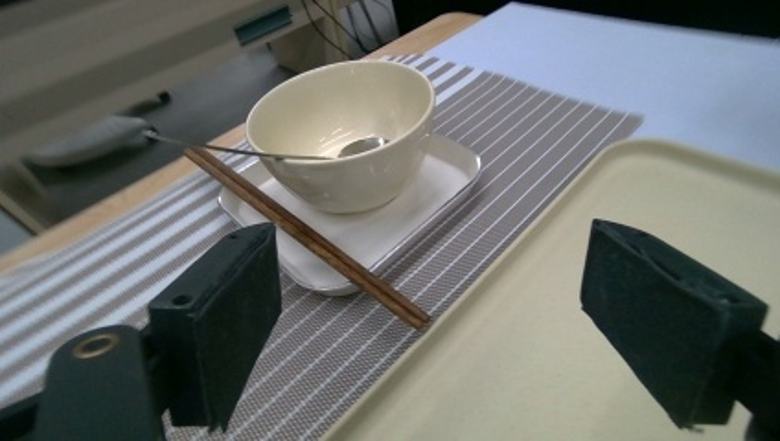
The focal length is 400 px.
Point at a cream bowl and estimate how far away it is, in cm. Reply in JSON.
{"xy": [355, 100], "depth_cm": 30.0}
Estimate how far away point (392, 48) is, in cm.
51.1
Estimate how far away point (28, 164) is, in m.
1.518
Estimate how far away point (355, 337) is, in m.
0.213
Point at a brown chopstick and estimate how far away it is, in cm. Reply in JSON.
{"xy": [223, 173], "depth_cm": 29.5}
